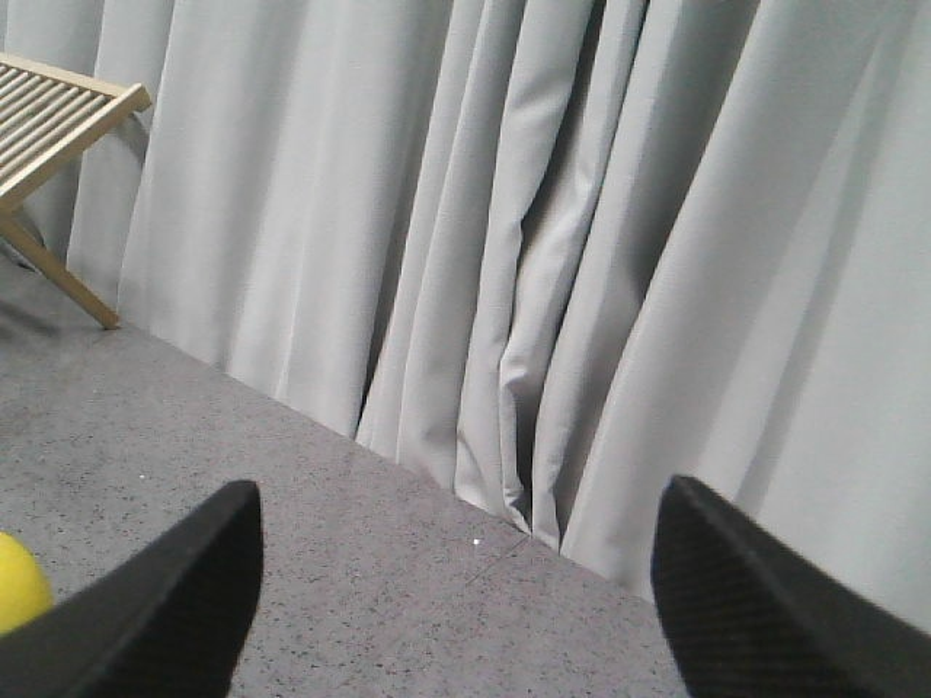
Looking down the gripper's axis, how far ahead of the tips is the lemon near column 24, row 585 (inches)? 6.3 in
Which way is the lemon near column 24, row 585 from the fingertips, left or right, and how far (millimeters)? 195 mm to the left
